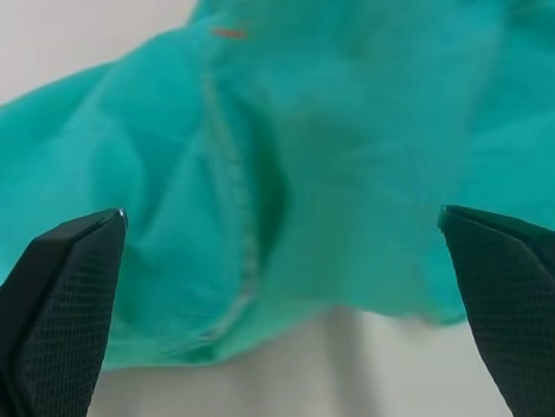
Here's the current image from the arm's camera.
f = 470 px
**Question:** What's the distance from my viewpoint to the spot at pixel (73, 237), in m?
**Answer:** It's about 0.075 metres away.

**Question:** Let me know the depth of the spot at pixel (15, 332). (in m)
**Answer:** 0.059 metres, roughly.

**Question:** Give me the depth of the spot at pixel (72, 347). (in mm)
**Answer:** I'd estimate 74 millimetres.

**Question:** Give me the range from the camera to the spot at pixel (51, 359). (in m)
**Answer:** It's roughly 0.066 metres from the lens.

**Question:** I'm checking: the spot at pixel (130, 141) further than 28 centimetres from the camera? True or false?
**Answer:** False

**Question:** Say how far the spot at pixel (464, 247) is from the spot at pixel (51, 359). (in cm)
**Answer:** roughly 7.8 centimetres

